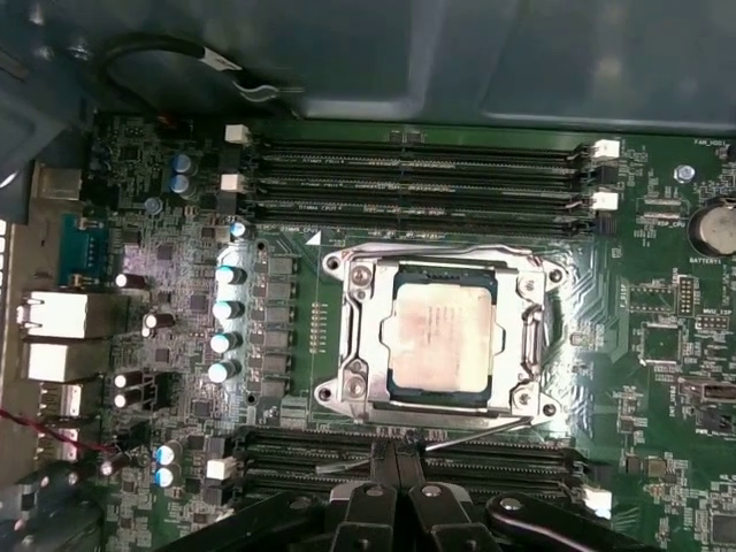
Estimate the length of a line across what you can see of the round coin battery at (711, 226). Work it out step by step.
Actual size ~ 2.4 cm
Edges: (711, 199), (711, 255)
Apparent size = 255 - 199 = 56 px
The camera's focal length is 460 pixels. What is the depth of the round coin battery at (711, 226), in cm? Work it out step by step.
Distance from the camera = focal length * actual size / apparent size = 460 * 2.4 / 56 = 19.7 cm
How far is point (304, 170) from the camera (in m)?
0.20
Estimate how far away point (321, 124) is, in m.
0.20
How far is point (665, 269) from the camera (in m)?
0.19
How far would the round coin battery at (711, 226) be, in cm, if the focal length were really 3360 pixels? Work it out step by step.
Distance from the camera = focal length * actual size / apparent size = 3360 * 2.4 / 56 = 144.0 cm
